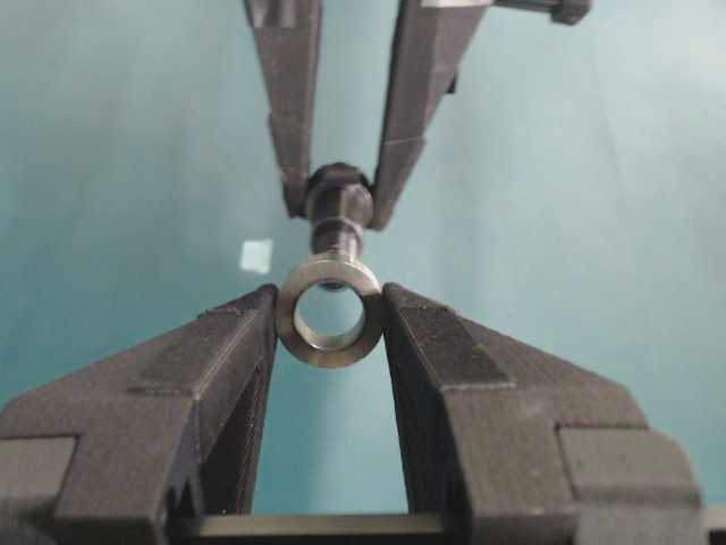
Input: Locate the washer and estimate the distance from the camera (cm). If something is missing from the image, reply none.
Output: [330, 355], 16 centimeters
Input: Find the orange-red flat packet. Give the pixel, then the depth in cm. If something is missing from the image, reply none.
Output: none
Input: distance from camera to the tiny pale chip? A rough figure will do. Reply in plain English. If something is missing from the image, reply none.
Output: The distance between the lens and the tiny pale chip is 31 centimeters.
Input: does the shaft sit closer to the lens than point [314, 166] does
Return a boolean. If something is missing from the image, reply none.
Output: true
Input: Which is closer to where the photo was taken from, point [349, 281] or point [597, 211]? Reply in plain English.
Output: Depth-wise, of point [349, 281] and point [597, 211], the nearer is point [349, 281].
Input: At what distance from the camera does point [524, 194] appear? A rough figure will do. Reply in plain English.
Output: Point [524, 194] sits 37 centimeters from the camera.
